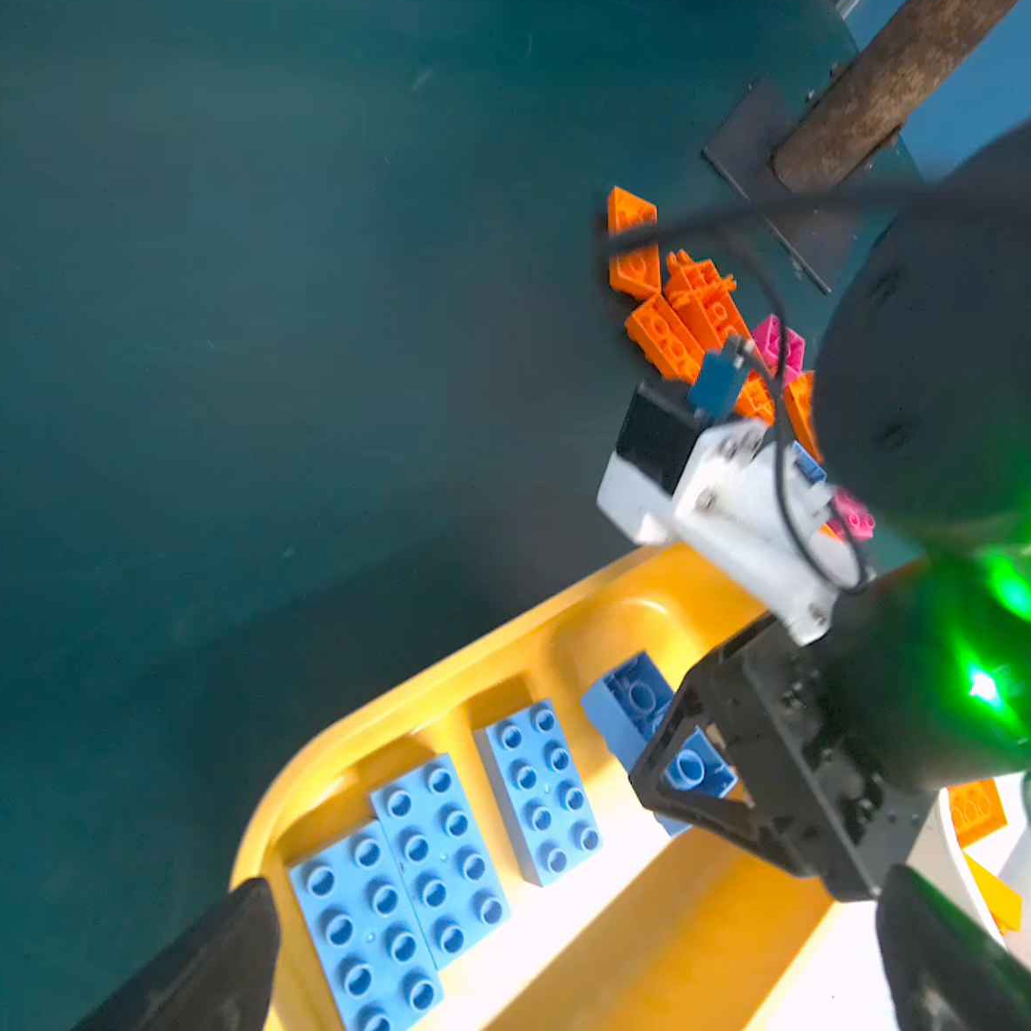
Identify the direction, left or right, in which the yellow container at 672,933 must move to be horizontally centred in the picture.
left
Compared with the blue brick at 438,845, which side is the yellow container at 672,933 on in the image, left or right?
right
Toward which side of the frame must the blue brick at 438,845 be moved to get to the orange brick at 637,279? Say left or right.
right
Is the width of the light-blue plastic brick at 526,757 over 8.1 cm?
no
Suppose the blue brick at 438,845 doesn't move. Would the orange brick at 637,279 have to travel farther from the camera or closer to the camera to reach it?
closer
